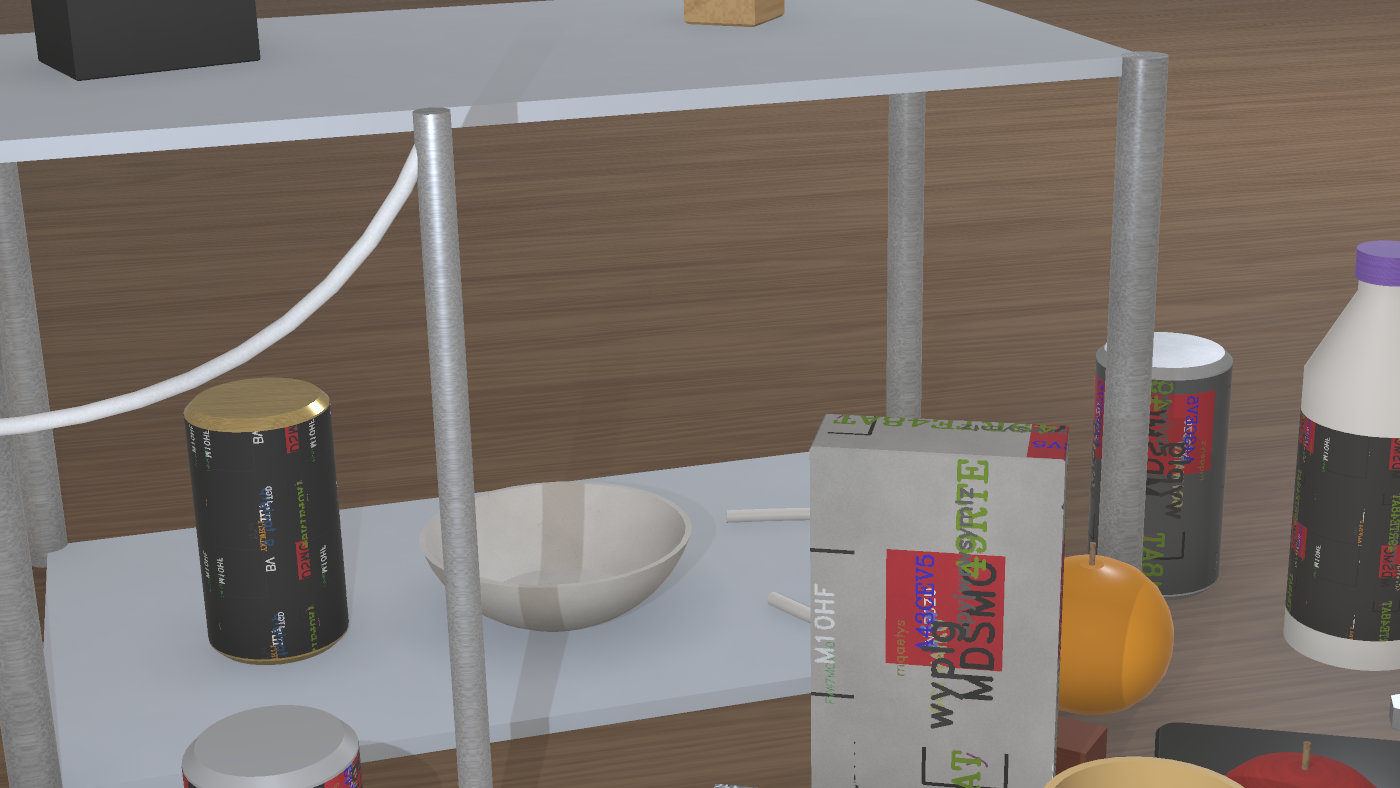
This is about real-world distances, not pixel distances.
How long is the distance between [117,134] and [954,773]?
15.87 inches

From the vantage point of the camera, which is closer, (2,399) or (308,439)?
(2,399)

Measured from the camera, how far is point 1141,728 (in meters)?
0.890

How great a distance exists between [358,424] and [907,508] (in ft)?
1.977

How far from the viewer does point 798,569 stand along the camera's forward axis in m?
1.039

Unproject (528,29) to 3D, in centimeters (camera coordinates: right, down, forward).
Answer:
(-8.3, -17.6, 98.3)

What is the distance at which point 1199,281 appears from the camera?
1.551m

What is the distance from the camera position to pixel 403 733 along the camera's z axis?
34.78 inches

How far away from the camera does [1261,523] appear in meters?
1.104

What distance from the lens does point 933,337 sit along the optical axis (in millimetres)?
1433

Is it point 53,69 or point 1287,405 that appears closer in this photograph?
point 53,69

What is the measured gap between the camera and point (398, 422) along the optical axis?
50.74 inches

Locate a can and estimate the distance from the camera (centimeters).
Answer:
(267, 519), 92.2 centimeters

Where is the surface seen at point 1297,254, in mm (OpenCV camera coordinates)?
(475, -111, 1618)

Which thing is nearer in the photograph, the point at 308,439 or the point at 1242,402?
the point at 308,439

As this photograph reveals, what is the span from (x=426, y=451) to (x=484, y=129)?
0.975 meters

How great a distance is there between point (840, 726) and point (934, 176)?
1169mm

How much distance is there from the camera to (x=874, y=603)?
2.547ft
